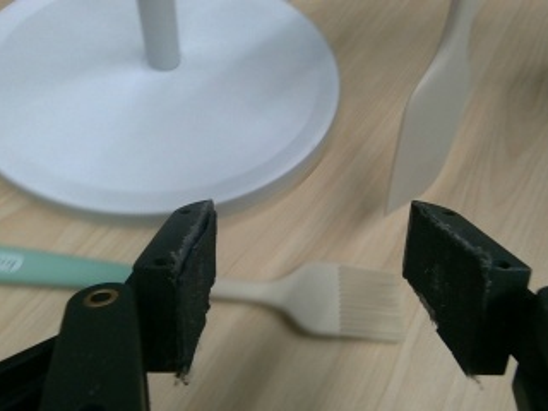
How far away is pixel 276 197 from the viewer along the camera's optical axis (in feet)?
0.624

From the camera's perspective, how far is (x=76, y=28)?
0.229 meters

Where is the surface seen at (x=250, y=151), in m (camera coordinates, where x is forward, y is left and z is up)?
(0.192, 0.012, 0.028)

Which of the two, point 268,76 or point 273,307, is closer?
point 273,307

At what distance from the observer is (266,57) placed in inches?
9.22

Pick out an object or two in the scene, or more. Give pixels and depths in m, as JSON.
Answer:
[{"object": "pastry brush", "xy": [307, 297], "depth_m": 0.157}]

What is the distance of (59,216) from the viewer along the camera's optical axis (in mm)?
171

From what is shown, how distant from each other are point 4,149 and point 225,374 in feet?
0.477

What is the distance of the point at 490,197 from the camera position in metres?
0.206

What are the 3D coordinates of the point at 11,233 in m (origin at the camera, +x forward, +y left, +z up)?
(0.165, 0.116, -0.013)

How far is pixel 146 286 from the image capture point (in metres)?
0.070

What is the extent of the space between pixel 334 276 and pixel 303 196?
1.90 inches

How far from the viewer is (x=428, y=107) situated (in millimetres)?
162

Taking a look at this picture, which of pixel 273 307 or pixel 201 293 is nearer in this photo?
pixel 201 293

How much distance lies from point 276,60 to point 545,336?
210 millimetres

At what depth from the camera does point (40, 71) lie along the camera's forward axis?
0.207 metres

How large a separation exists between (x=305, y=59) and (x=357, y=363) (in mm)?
181

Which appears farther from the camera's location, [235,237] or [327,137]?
[327,137]
